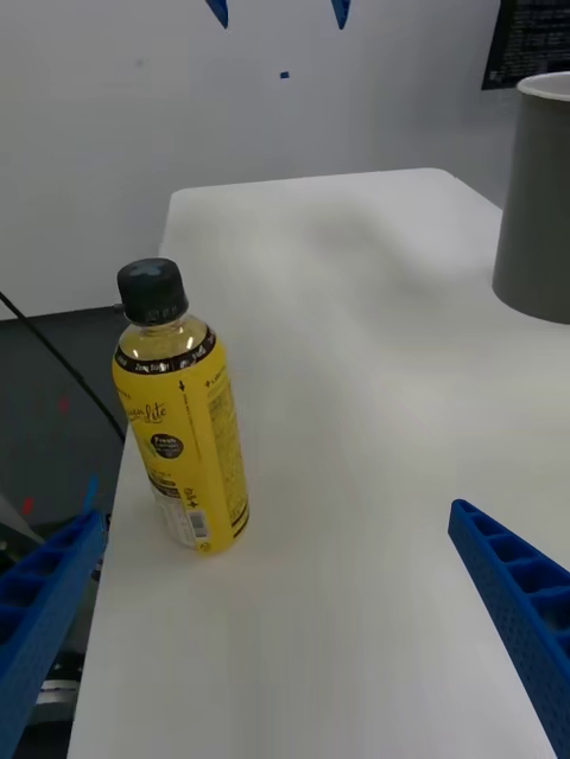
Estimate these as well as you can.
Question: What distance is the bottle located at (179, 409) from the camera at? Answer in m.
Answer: Its depth is about 0.24 m.

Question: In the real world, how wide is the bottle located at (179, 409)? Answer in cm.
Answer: Somewhere near 6 cm.

